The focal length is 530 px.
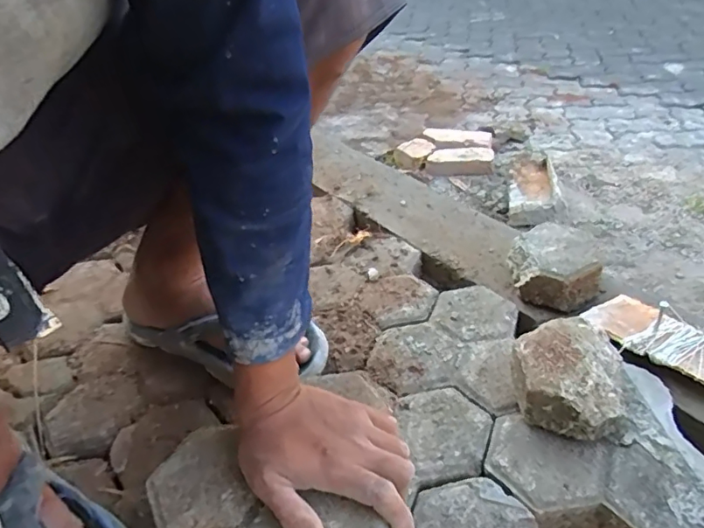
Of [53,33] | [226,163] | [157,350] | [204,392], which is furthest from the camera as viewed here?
[157,350]

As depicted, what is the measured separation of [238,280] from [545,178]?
1140 millimetres

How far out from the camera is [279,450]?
385mm

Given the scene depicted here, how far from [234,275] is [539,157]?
4.370 feet

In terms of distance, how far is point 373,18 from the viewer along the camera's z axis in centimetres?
39.8

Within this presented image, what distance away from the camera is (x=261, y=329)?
39.0cm

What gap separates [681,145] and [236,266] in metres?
1.66

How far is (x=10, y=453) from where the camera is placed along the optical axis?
0.45m

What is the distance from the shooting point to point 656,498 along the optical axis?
16.35 inches

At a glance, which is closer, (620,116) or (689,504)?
(689,504)

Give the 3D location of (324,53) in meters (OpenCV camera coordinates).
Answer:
(-0.020, -0.156, 0.397)

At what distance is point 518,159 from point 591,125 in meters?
0.43

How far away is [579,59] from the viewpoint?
2.34 meters

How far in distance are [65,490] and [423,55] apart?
2575 mm

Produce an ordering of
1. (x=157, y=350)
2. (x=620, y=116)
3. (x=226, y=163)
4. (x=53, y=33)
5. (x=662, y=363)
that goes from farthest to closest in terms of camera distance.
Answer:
(x=620, y=116) > (x=157, y=350) > (x=662, y=363) > (x=226, y=163) > (x=53, y=33)

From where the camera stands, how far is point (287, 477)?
0.37 m

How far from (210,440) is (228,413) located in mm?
107

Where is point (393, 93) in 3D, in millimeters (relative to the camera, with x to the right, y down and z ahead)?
(171, -700, 2177)

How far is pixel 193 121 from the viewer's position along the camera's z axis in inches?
12.74

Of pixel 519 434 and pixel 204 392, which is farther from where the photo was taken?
pixel 204 392

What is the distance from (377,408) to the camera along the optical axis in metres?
0.44

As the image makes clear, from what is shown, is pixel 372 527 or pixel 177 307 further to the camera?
pixel 177 307

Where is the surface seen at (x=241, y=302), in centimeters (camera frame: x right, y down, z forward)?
(-7.7, 2.7, 38.1)
